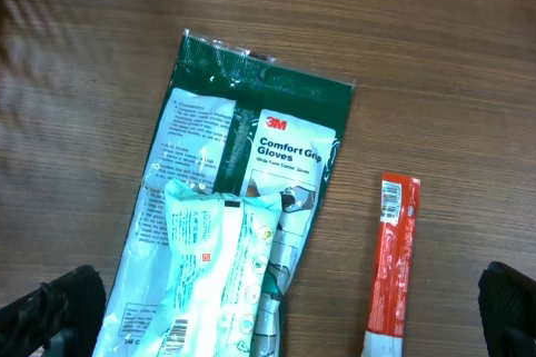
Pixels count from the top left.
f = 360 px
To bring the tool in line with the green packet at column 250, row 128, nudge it left.
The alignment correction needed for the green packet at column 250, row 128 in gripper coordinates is 31 millimetres left and 27 millimetres down.
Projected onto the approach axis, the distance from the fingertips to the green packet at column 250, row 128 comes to 182 millimetres.
